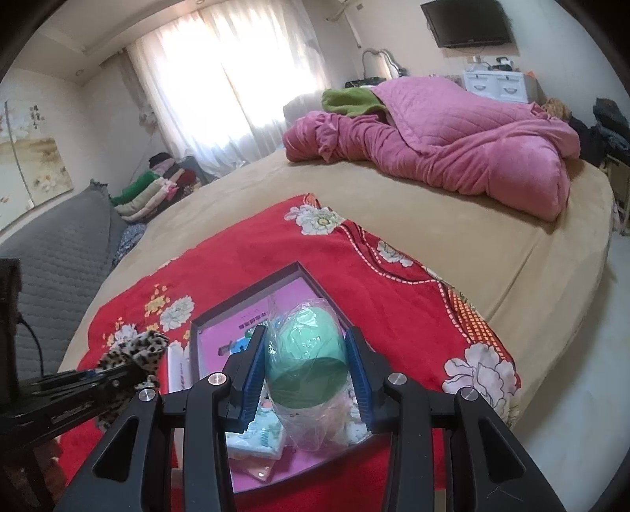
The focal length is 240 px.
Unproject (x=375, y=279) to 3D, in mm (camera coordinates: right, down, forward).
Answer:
(98, 14, 357)

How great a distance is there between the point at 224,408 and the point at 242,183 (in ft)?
4.310

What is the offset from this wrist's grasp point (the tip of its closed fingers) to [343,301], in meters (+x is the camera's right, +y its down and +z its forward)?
(0.046, 0.009, 0.213)

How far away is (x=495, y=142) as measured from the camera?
1.130 feet

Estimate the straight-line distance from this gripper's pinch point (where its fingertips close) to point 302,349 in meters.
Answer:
0.034

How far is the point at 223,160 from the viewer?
7.934ft

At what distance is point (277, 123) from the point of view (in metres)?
2.461

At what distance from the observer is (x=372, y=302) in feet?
1.050

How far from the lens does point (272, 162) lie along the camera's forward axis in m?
1.392

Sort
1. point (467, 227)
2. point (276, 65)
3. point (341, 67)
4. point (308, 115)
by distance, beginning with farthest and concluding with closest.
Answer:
point (341, 67)
point (276, 65)
point (308, 115)
point (467, 227)

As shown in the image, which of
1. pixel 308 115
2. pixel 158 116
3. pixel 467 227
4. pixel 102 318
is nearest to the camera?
pixel 467 227

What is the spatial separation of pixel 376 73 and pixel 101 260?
11.966 feet

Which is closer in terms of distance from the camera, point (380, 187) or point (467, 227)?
point (467, 227)

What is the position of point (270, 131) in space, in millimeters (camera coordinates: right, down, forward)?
(-459, -1605, 2479)

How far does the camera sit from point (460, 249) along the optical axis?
1.138 feet

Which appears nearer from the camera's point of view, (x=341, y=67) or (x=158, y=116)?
(x=158, y=116)

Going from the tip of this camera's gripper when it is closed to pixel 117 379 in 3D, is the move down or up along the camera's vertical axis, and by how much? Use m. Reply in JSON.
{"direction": "down", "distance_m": 0.047}

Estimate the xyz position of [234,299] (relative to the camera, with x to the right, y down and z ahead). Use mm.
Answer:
(-132, 51, 405)

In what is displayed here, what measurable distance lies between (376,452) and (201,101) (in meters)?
2.994

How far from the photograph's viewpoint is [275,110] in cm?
237.7

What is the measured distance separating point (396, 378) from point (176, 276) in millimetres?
666

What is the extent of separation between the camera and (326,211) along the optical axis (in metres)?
0.573

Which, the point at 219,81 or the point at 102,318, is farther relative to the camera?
the point at 219,81

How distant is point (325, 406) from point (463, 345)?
0.680 feet

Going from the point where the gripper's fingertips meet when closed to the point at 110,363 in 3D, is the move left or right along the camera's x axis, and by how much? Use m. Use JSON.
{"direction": "left", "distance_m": 0.165}

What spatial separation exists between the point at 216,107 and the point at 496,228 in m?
2.808

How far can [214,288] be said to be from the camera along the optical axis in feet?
1.662
